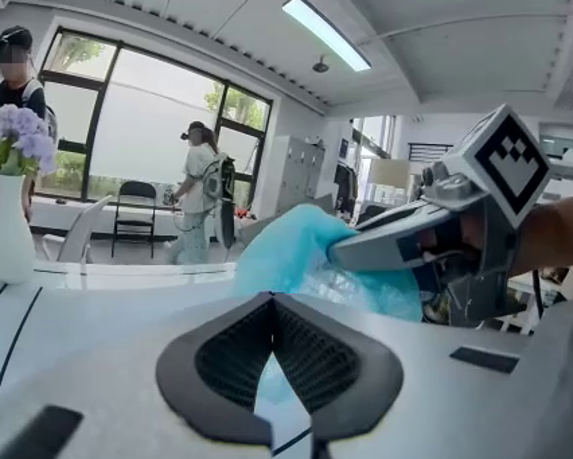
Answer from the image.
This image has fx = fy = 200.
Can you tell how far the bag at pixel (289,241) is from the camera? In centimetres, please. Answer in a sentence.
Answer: From the lens, the bag at pixel (289,241) is about 19.1 centimetres away.
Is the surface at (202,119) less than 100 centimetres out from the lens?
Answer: no
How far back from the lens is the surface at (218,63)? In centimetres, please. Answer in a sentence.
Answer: The estimated depth of the surface at (218,63) from the camera is 222.3 centimetres.
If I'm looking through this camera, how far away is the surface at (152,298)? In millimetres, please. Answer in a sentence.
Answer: Along the camera's viewing axis, the surface at (152,298) is 366 millimetres out.
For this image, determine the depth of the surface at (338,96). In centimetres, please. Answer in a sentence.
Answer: Measured from the camera, the surface at (338,96) is 325.9 centimetres away.
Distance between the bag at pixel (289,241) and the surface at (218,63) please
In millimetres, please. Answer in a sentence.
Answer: As the crow flies, the bag at pixel (289,241) to the surface at (218,63) is 3265 millimetres.
